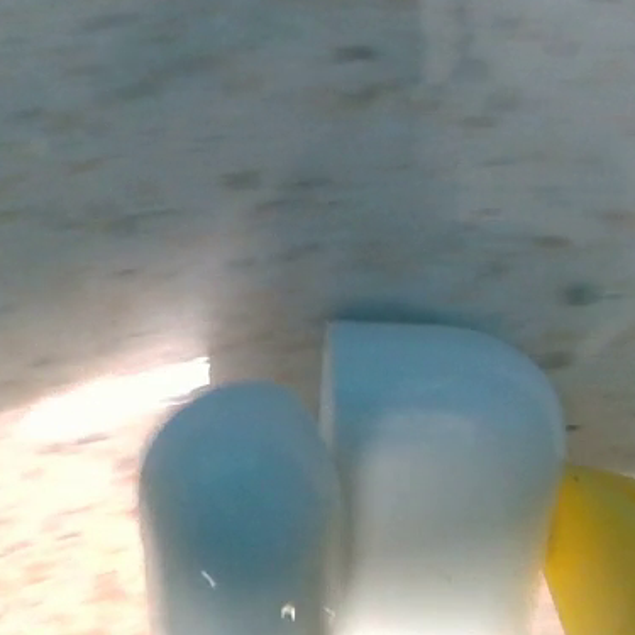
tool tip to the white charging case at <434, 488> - 2.7 centimeters
